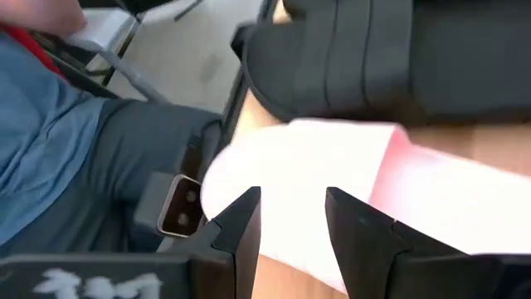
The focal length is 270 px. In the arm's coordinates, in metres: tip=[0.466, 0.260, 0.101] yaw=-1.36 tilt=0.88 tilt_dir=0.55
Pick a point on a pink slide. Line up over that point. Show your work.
Pink slide: pixel (332, 175)
Going straight down, the gripper lands at: (323, 224)
Error right in the image ≈ 0.010 m
Error up in the image ≈ 0.024 m
Image right, in the arm's axes = (cos(yaw), sin(yaw)) = (cos(-1.36), sin(-1.36)) = (0.209, -0.978)
Image up, in the arm's axes = (-sin(yaw), cos(yaw)) = (0.978, 0.209)
Move = error right · image right + error up · image up = 0.010 · (0.209, -0.978) + 0.024 · (0.978, 0.209) = (0.026, -0.005) m
Goal = tip + move = (0.466, 0.260) + (0.026, -0.005) = (0.492, 0.255) m
Distance to move = √(0.026² + (-0.005)²) = 0.026 m
Lined up to begin with (within 0.02 m)? 0.026 ≥ 0.02, so no
